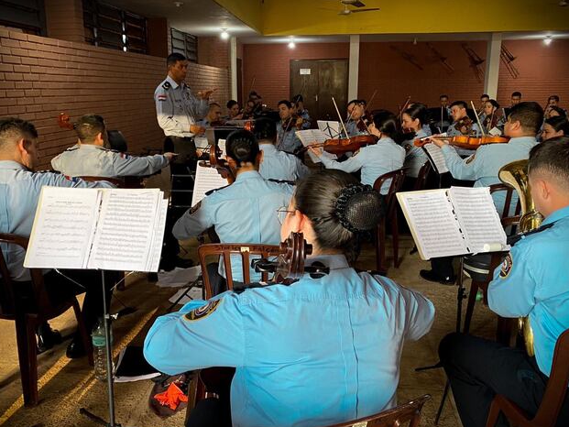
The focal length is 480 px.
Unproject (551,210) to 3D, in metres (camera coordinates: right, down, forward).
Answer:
(0.87, -0.01, 1.58)

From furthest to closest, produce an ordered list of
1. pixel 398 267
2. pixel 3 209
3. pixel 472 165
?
pixel 398 267
pixel 472 165
pixel 3 209

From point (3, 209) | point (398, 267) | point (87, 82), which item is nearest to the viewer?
point (3, 209)

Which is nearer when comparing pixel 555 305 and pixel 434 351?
pixel 555 305

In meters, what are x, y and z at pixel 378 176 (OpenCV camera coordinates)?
(0.77, -0.30, 3.95)

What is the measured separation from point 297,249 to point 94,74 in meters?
5.14

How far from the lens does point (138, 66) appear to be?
21.8ft

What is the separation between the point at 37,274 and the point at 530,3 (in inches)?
420

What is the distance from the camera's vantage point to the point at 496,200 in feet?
10.5

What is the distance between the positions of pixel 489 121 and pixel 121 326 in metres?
6.89

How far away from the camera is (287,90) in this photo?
1329 cm

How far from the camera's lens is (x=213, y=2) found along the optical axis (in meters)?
6.45

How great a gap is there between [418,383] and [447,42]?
38.9 feet

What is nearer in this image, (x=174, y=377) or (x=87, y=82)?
(x=174, y=377)

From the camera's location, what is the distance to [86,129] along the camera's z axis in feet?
10.3

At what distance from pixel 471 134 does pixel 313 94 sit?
791cm

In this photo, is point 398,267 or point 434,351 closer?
point 434,351

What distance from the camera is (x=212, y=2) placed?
21.2ft

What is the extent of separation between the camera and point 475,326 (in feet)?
9.60

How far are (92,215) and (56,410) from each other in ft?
3.35

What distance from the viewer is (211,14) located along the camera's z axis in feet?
24.4

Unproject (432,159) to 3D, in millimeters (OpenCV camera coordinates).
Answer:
(1060, -382, 3440)

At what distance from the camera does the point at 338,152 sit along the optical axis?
15.7ft
